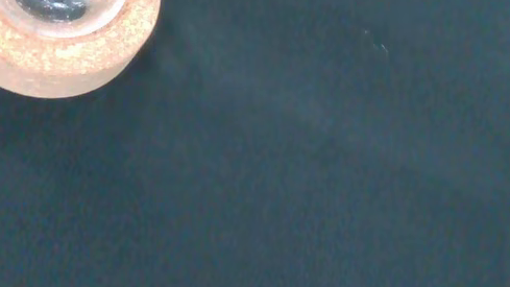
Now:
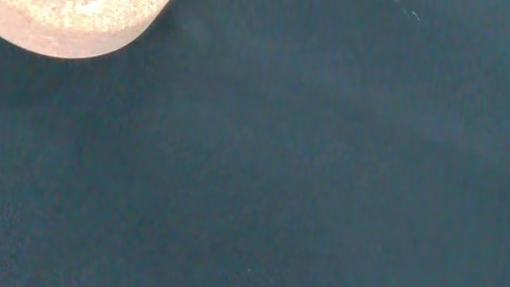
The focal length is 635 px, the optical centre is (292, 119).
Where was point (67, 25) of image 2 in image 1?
[47, 69]
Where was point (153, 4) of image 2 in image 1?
[129, 47]
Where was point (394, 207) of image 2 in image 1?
[367, 231]
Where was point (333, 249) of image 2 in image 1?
[307, 274]
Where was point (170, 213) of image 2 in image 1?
[148, 242]
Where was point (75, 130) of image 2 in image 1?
[57, 166]
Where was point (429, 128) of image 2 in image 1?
[399, 155]
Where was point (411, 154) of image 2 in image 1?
[382, 180]
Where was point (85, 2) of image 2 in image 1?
[64, 47]
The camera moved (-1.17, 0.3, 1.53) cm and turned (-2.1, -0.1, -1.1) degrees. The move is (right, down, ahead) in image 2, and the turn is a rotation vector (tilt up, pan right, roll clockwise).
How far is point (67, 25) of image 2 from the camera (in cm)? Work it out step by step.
In image 1: (47, 69)
Lens distortion: small
Corrected for the turn = (47, 69) rotated by (2.1, 0.1, 1.1) degrees = (49, 41)
Parallax in x = 49 - 67 = -18 px
Pixels from centre = 49 - 292 = -243 px
Depth = (focal length * move right - pixels from centre * move ahead) / parallax = (635 * (-1.17) - (-243) * 1.53) / (-18) = (-742.95 - (-371.79)) / (-18) = -371.16 / (-18) = 20.6 cm
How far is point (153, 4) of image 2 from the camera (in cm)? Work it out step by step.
In image 1: (129, 47)
Lens distortion: small
Corrected for the turn = (129, 47) rotated by (2.1, 0.1, 1.1) degrees = (131, 20)
Parallax in x = 131 - 153 = -22 px
Pixels from centre = 131 - 292 = -161 px
Depth = (focal length * move right - pixels from centre * move ahead) / parallax = (635 * (-1.17) - (-161) * 1.53) / (-22) = (-742.95 - (-246.33)) / (-22) = -496.62 / (-22) = 22.6 cm
